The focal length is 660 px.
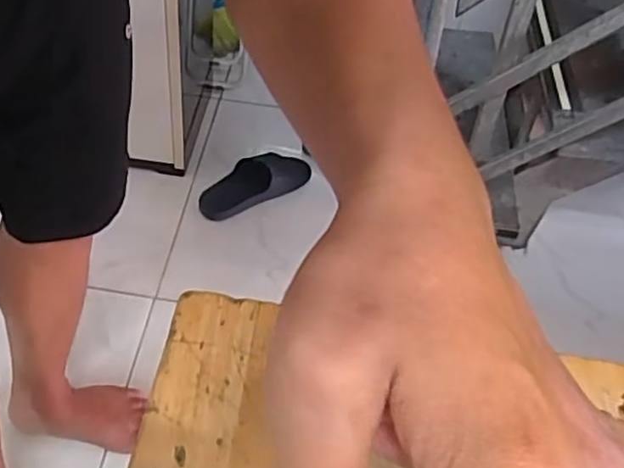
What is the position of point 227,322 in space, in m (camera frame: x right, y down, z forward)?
(-0.049, 0.049, 0.372)

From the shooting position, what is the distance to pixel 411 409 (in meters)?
0.158

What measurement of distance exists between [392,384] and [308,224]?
1225 millimetres

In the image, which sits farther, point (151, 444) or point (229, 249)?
point (229, 249)

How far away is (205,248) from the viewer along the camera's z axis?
129.9 centimetres

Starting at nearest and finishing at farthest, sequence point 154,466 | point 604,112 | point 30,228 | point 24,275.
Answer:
1. point 154,466
2. point 30,228
3. point 24,275
4. point 604,112

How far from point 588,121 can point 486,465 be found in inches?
35.41

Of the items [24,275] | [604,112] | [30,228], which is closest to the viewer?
[30,228]

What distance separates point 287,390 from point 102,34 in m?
0.503

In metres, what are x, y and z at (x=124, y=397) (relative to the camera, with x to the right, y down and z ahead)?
(-0.309, 0.263, 1.066)

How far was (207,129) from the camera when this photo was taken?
150.6cm

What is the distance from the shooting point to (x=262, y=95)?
156.7 cm

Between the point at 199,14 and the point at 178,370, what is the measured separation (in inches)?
52.57

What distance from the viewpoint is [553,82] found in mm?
1053

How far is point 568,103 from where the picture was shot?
40.51 inches

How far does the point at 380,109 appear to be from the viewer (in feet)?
0.710

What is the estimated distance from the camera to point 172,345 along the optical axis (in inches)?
14.16

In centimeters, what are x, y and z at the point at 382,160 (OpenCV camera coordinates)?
(2.1, -2.3, 20.3)

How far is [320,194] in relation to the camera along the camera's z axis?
4.652 ft

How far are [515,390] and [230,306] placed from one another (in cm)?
23.7

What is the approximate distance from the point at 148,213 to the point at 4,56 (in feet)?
2.724

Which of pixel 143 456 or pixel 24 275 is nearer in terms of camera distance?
pixel 143 456
